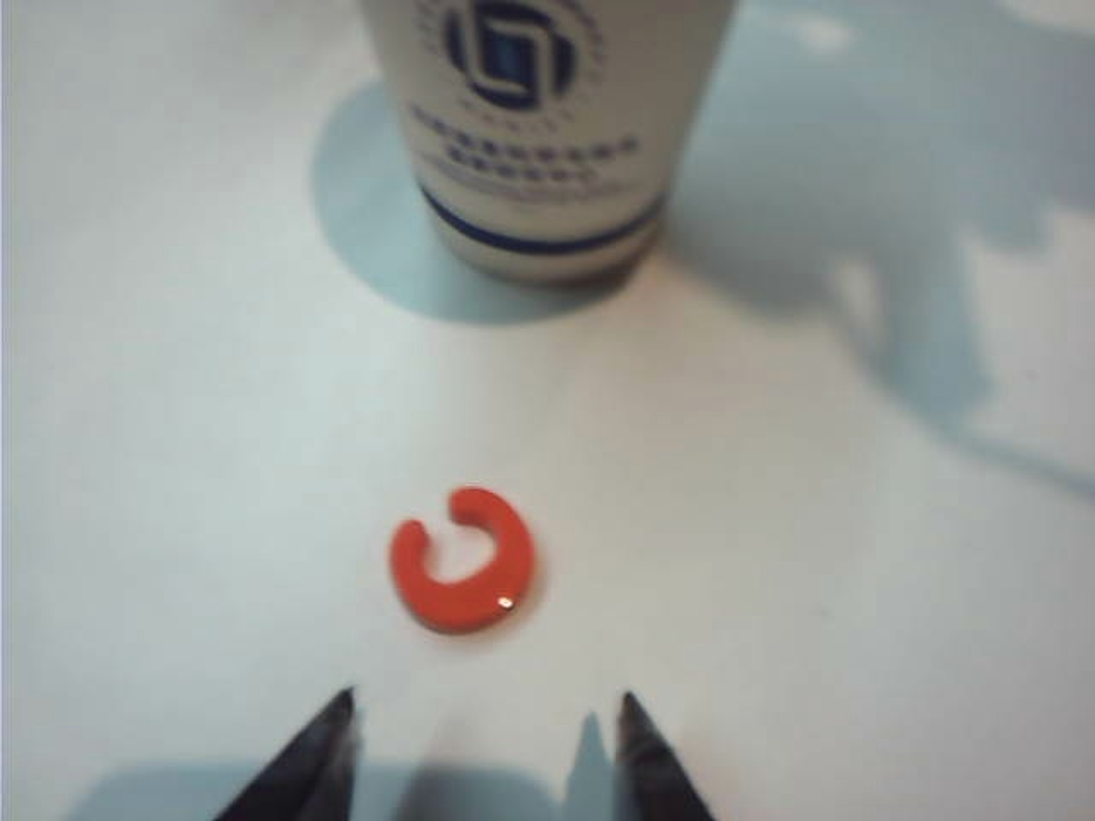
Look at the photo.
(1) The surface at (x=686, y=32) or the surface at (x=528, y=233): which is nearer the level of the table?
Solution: The surface at (x=528, y=233) is lower.
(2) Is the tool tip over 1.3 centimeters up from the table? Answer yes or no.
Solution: yes
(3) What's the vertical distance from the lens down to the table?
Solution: It's 13.0 centimeters up.
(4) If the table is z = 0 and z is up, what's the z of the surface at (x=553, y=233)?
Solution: Its height is 2.0 centimeters.
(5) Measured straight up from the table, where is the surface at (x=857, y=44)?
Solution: Its height is 0.0 centimeters.
